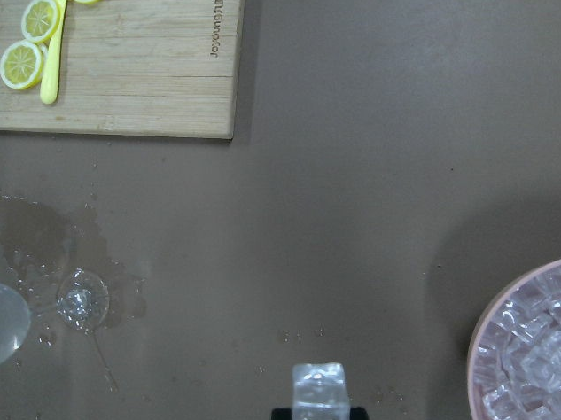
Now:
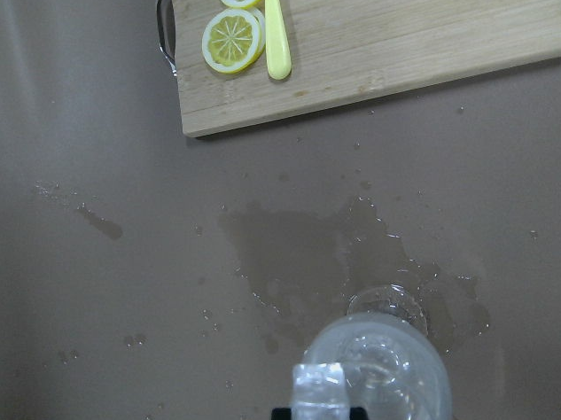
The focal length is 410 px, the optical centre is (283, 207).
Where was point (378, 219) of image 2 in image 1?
[96, 223]
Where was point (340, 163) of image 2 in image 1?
[81, 176]
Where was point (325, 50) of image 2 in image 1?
[82, 91]
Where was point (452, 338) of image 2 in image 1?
[121, 317]
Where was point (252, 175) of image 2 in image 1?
[22, 169]
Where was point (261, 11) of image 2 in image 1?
[47, 48]
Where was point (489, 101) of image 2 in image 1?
[181, 157]
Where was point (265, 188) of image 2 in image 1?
[29, 181]
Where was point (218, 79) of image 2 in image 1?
[8, 90]
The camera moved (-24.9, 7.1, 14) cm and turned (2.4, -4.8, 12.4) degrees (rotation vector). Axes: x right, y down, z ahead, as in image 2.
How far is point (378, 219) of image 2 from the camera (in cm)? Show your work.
In image 1: (96, 223)
Lens distortion: small
With the camera's turn undone = (96, 223) rotated by (-2.4, 4.8, -12.4) degrees = (144, 274)
Disparity in x = 144 − 378 = -234 px
Pixels from centre = 144 − 283 = -139 px
Depth = (focal length × move right − pixels from centre × move ahead) ÷ disparity = (410 × (-24.9) − (-139) × 14) ÷ (-234) = (-10209 − (-1946)) ÷ (-234) = -8263 ÷ (-234) = 35.3 cm
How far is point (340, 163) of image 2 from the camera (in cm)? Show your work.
In image 1: (81, 176)
Lens distortion: small
With the camera's turn undone = (81, 176) rotated by (-2.4, 4.8, -12.4) degrees = (122, 233)
Disparity in x = 122 − 340 = -218 px
Pixels from centre = 122 − 283 = -161 px
Depth = (focal length × move right − pixels from centre × move ahead) ÷ disparity = (410 × (-24.9) − (-161) × 14) ÷ (-218) = (-10209 − (-2254)) ÷ (-218) = -7955 ÷ (-218) = 36.5 cm
